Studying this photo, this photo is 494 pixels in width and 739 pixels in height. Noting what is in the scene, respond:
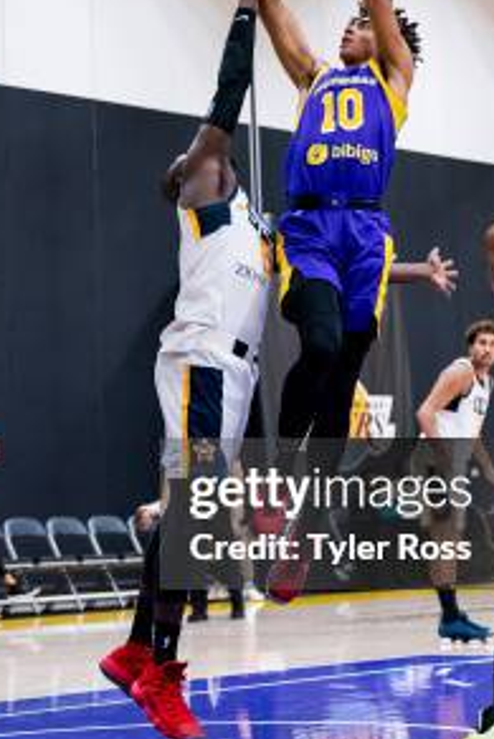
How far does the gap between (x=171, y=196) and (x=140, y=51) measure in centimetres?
1190

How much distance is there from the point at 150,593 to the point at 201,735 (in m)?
0.60

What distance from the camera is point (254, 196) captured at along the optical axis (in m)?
19.5

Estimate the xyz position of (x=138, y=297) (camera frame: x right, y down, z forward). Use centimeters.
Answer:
(-114, -76, 1868)

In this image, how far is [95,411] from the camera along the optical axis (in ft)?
60.0

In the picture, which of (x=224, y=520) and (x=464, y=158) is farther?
(x=464, y=158)

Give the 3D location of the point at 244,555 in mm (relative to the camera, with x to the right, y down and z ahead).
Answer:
(-17, 1335, 12950)

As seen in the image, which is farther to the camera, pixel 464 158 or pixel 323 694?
pixel 464 158

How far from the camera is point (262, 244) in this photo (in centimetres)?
698

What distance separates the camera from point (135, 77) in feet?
61.3

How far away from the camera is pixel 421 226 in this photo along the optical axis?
846 inches

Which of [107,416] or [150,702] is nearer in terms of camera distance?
[150,702]

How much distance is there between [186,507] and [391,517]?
1259cm

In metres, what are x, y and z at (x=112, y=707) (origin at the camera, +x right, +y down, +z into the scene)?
(-0.63, 1.59, 8.55)

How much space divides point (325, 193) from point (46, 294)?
1153 cm

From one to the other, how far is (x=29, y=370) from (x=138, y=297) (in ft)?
5.18

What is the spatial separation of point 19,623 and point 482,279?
918cm

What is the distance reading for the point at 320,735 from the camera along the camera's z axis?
23.8 feet

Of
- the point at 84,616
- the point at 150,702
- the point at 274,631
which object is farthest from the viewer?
the point at 84,616

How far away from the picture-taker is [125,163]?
61.0ft

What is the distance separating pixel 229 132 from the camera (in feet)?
21.7

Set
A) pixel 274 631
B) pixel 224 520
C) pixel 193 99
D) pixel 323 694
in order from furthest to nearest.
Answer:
1. pixel 193 99
2. pixel 274 631
3. pixel 224 520
4. pixel 323 694

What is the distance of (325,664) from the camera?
10.4 meters
